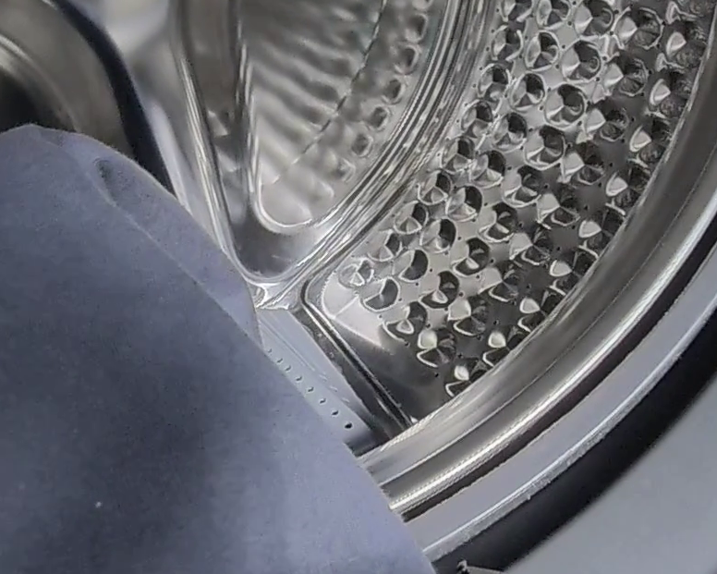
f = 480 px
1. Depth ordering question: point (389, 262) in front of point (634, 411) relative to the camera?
No
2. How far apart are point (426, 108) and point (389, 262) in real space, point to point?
Around 0.118 m
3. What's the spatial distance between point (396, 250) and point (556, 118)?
Around 0.135 m
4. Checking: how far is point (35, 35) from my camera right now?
Around 0.188 m
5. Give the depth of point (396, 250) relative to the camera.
Around 0.348 m
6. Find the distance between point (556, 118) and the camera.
Around 0.286 m
